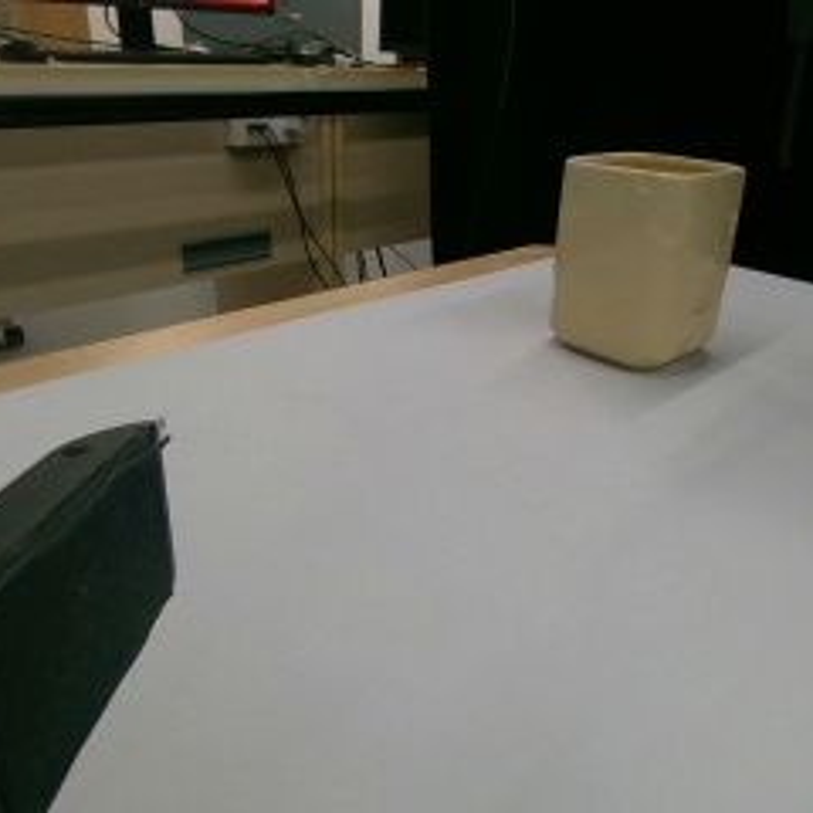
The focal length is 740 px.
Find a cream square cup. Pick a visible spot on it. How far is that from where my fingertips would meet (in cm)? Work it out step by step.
Where the fingertips would meet: pixel (490, 455), depth ≈ 11.4 cm
Cream square cup: pixel (648, 215), depth ≈ 37.9 cm
Forward = object depth − fingertip depth = 37.9 − 11.4 = 26.5 cm
Right of the fingertips ≈ 10.4 cm
Down from the fingertips ≈ -10.7 cm
Total distance = √(forward² + right² + down²) = √(26.5² + 10.4² + (-10.7)²) = 30.4 cm
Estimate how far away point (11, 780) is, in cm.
6.2
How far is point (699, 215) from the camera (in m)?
0.381
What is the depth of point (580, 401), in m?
0.385
